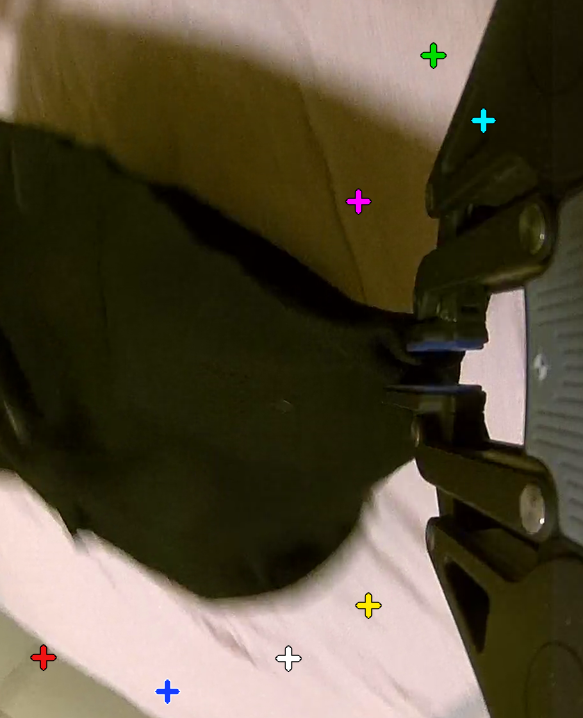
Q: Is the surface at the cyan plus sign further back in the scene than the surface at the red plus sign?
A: No
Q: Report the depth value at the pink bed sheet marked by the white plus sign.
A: Around 52.0 cm
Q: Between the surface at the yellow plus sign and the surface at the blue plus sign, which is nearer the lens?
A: The surface at the yellow plus sign
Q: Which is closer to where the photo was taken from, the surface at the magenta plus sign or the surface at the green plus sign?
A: The surface at the green plus sign
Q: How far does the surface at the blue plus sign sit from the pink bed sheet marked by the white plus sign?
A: Around 36.5 cm
